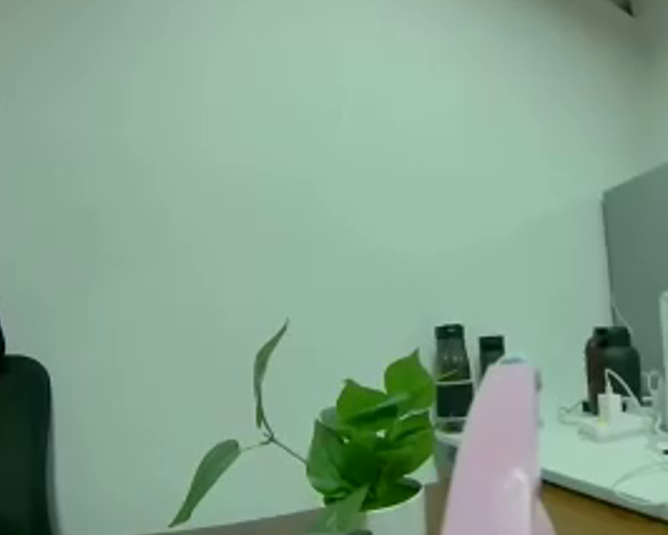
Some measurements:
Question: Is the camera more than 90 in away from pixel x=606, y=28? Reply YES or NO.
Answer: NO

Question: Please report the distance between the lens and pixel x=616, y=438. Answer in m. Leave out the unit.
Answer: 0.453

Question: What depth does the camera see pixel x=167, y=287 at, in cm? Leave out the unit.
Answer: 84.7

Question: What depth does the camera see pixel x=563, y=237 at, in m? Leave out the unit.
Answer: 1.043

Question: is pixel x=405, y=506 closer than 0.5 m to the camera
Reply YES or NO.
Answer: YES

